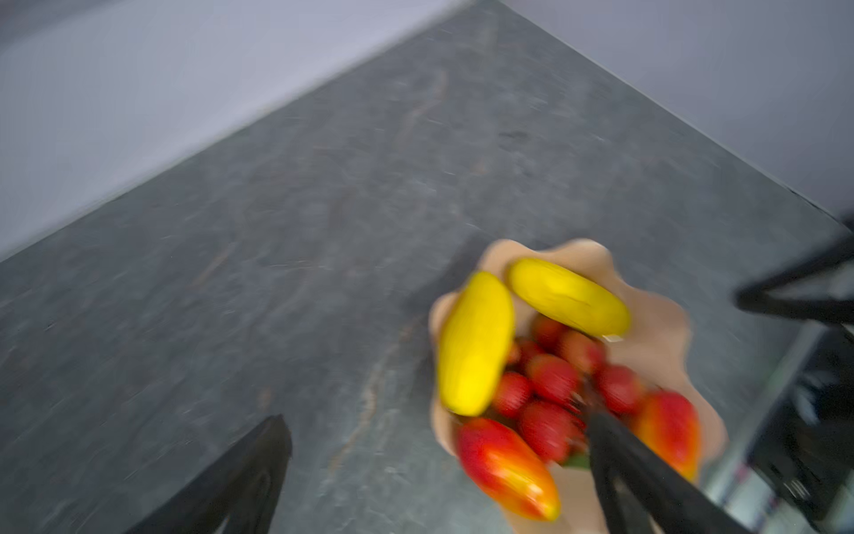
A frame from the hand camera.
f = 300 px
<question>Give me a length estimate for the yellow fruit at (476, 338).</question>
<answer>119 millimeters</answer>
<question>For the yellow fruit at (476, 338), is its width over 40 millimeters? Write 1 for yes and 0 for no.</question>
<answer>1</answer>
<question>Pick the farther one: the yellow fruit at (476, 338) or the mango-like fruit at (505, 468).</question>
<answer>the yellow fruit</answer>
